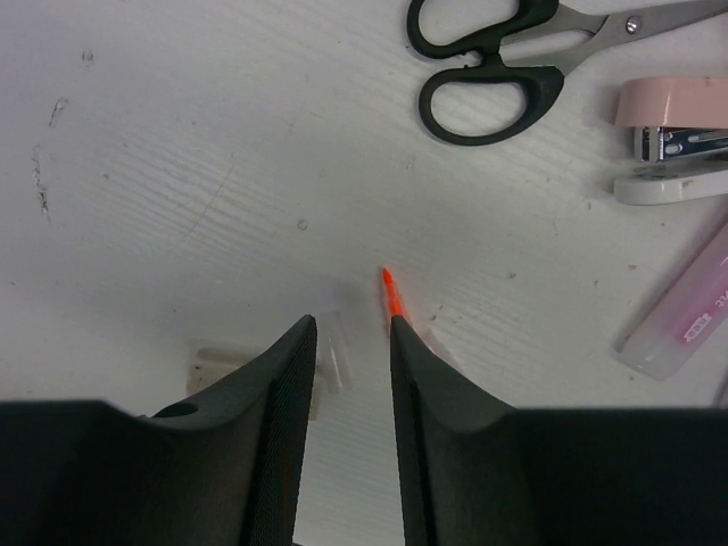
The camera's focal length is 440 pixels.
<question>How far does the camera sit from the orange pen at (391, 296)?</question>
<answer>The depth is 17.5 centimetres.</answer>
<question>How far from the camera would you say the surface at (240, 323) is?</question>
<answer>I'd say 18.0 centimetres.</answer>
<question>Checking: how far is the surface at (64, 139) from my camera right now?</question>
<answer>15.7 centimetres or so.</answer>
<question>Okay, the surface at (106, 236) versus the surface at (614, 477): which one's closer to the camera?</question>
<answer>The surface at (614, 477) is in front.</answer>
